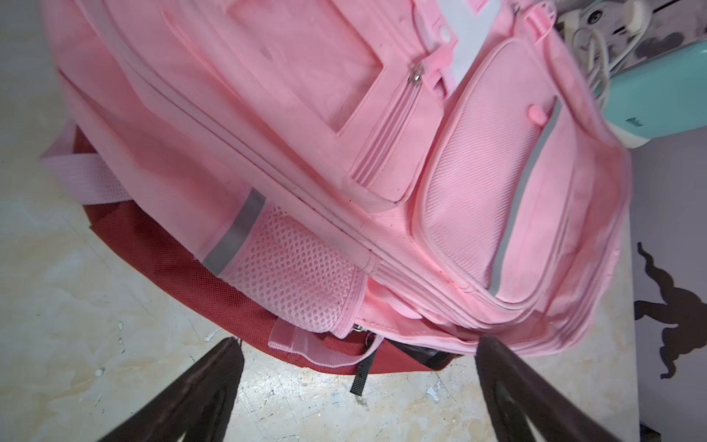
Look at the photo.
the pink backpack @ (379, 158) forward offset from the gripper tips along the gripper's pointing direction:
82 mm
the pink strap @ (92, 185) depth along approach from the fingertips:
60 mm
alignment offset from the gripper axis to the pink backpack @ (379, 158):
Right by 15 mm and up by 50 mm
tool-frame planar end effector move to the pink strap @ (92, 185):
Left by 138 mm and up by 43 mm
